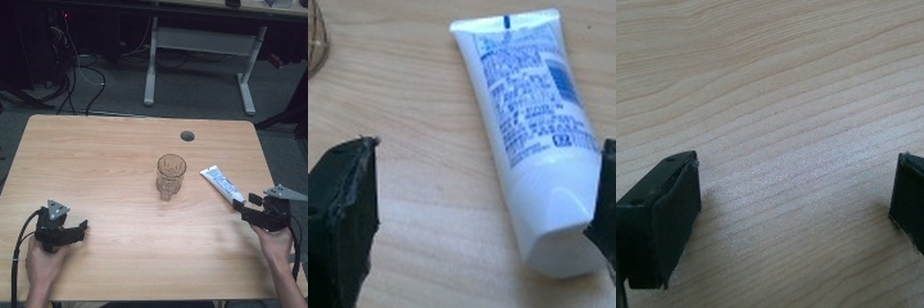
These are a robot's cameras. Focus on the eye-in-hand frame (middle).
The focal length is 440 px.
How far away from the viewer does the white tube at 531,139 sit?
16.1 centimeters
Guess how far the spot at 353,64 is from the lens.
25.6 centimeters
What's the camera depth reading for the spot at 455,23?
25.0 centimeters
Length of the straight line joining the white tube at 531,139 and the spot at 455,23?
11.6 centimeters
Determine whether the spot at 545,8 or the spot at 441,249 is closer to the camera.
The spot at 441,249
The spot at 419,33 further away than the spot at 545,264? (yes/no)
Yes
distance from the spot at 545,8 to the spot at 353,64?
12.0 centimeters
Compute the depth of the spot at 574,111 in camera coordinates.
17.3 centimeters
